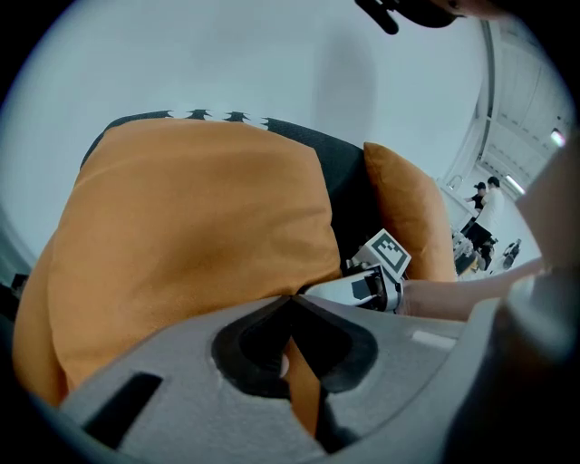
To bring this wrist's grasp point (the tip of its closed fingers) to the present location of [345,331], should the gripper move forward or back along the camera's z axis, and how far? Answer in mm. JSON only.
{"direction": "back", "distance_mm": 54}

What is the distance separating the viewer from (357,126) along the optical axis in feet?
1.065

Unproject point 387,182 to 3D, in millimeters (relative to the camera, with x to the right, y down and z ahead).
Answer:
(263, -129, 319)

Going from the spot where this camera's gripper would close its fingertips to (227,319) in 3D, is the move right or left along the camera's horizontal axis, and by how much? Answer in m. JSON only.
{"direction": "left", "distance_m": 0.045}

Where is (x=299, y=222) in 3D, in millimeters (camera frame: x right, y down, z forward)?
(9, -8, 153)

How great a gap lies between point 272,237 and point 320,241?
6.2cm

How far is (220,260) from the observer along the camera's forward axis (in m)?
0.098

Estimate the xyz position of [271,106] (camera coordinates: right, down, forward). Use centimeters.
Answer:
(-4.1, -25.9, 22.8)

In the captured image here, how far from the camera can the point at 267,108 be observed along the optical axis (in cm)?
22.8

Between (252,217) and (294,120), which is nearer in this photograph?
(252,217)

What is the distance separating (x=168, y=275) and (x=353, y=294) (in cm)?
16.6

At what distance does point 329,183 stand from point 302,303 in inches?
11.76

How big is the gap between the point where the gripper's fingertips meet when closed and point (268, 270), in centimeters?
3.3

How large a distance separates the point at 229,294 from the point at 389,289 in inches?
7.07

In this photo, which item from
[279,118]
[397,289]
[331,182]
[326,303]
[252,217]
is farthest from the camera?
[331,182]

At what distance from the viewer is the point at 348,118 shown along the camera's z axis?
0.983 feet

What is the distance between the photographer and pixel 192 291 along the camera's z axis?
3.17 inches

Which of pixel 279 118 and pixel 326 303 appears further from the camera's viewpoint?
pixel 279 118

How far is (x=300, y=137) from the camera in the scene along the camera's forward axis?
265 mm

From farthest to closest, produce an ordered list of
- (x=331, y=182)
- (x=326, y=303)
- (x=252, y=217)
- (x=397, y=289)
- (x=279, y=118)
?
(x=331, y=182)
(x=279, y=118)
(x=397, y=289)
(x=252, y=217)
(x=326, y=303)

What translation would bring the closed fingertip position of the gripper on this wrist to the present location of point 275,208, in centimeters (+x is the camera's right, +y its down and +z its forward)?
(-2.5, -7.5, 3.0)

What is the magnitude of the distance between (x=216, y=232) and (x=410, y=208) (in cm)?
40.6

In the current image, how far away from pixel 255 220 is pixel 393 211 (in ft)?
1.161

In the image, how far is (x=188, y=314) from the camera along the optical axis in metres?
0.078

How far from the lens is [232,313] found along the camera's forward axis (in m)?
0.074

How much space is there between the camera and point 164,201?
0.292 ft
